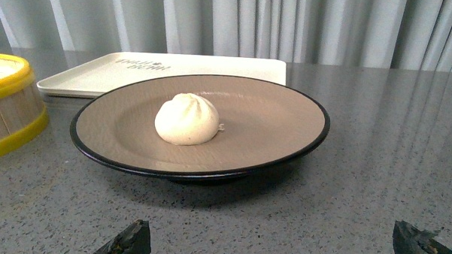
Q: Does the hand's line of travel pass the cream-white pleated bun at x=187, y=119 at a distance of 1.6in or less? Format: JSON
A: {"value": false}
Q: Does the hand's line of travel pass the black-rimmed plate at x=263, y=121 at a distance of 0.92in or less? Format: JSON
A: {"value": false}
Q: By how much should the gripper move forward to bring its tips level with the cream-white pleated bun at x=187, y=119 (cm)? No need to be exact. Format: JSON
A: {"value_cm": 16}
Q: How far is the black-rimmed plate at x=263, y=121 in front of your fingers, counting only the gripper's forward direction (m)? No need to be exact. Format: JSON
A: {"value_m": 0.21}
